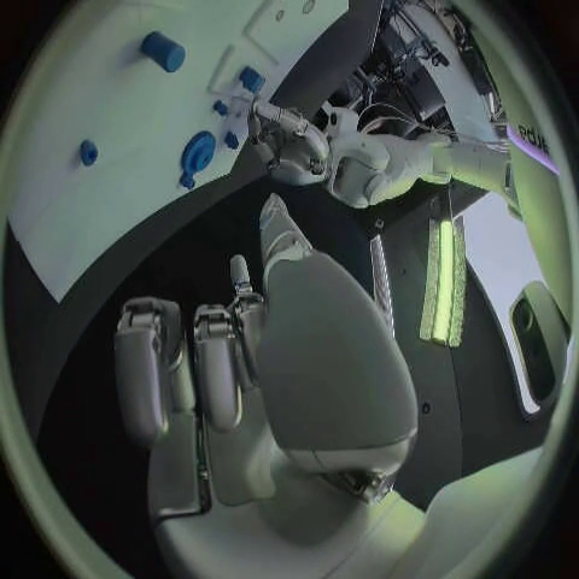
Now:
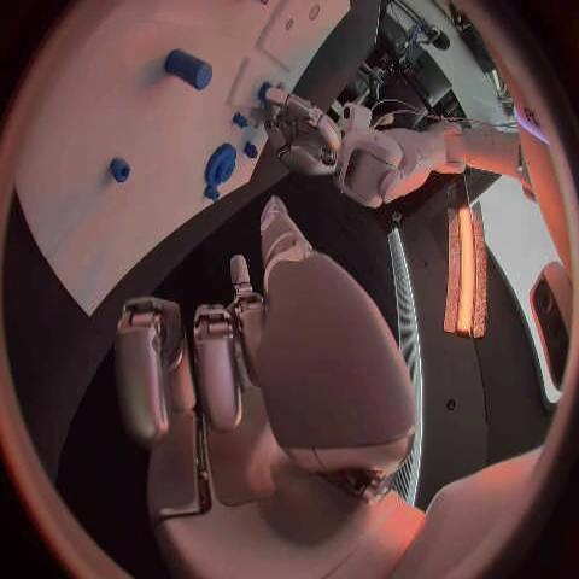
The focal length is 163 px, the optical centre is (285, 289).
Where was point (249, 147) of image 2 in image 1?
[229, 137]
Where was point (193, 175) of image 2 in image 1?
[168, 162]
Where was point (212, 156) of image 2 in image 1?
[189, 143]
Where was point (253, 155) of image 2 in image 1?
[234, 145]
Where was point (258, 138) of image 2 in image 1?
[240, 129]
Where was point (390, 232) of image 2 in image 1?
[372, 238]
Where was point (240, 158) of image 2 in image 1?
[220, 147]
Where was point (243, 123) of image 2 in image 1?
[223, 111]
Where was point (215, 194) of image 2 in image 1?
[191, 183]
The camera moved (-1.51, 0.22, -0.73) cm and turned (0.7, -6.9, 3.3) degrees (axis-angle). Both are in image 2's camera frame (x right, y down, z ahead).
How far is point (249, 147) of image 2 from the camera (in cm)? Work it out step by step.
In image 1: (229, 137)
Lens distortion: too large to triangulate
Depth ≈ 25.4 cm
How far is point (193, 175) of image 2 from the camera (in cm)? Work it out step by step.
In image 1: (168, 162)
Lens distortion: too large to triangulate
Depth ≈ 18.6 cm
